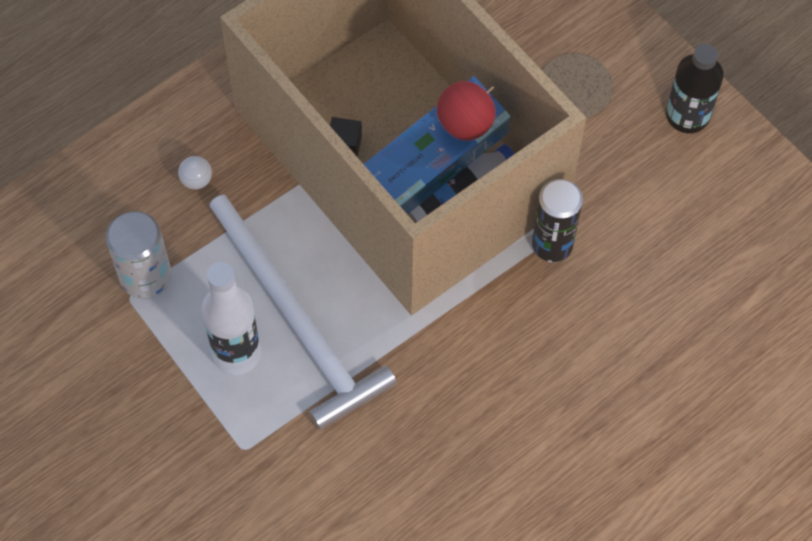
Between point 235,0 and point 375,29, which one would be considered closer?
point 375,29

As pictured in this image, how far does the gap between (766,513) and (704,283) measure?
0.307 m

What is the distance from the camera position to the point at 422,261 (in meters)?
2.093

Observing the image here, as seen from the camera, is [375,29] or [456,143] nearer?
[456,143]

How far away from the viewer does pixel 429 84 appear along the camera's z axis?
2.356 meters

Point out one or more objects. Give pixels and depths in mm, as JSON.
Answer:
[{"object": "ball", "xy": [194, 172], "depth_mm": 2256}]

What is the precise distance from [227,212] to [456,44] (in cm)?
36.1

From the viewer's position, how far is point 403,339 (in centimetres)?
220.3

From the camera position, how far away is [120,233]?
212.7 centimetres

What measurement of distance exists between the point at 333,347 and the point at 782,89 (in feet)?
4.147

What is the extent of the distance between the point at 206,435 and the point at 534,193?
1.635 feet

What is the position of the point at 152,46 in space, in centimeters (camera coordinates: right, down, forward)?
(-45.2, -40.1, 315.2)

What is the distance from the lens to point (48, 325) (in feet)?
7.245

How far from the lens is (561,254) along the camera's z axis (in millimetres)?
2227

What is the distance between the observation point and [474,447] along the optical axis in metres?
2.143

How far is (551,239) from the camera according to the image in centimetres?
218.7

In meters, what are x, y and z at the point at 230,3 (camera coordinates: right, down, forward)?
(-0.317, -0.482, 3.191)

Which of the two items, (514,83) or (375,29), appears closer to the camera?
(514,83)
